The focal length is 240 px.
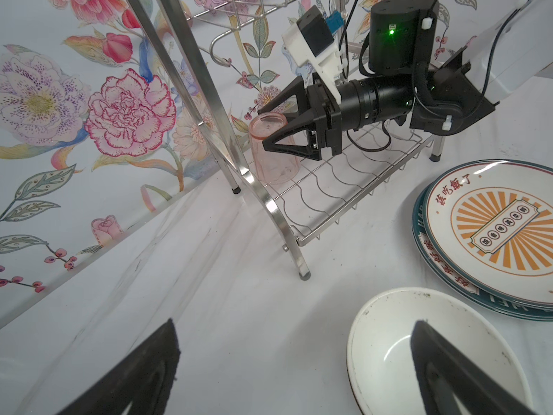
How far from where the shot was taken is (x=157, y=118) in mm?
486

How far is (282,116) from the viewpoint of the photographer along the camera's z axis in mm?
344

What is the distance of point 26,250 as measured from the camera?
0.454 meters

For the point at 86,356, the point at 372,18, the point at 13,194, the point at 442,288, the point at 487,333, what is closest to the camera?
the point at 487,333

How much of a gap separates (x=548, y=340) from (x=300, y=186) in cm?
36.6

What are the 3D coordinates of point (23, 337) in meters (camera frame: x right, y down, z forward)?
(-0.394, 0.190, 0.415)

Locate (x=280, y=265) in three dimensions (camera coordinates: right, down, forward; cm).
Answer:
(0.8, 8.2, 36.8)

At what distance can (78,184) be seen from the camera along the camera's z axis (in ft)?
1.494

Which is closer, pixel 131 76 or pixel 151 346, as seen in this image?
pixel 151 346

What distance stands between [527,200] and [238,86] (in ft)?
1.835

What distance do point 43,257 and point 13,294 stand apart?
0.075 m

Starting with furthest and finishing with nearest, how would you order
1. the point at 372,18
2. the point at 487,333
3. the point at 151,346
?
1. the point at 372,18
2. the point at 487,333
3. the point at 151,346

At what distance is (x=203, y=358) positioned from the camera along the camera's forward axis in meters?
0.320

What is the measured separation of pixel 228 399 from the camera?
11.20 inches

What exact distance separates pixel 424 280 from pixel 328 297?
0.127 m

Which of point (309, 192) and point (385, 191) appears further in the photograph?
point (309, 192)

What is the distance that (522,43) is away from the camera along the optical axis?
20.2 centimetres

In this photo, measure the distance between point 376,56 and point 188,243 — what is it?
1.302 feet

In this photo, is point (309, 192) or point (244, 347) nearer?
point (244, 347)

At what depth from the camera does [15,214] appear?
0.423 m

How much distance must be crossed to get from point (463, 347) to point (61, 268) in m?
0.648

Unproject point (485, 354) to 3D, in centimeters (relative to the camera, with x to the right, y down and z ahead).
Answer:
(16.3, 10.7, 17.6)

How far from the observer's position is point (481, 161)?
331 millimetres
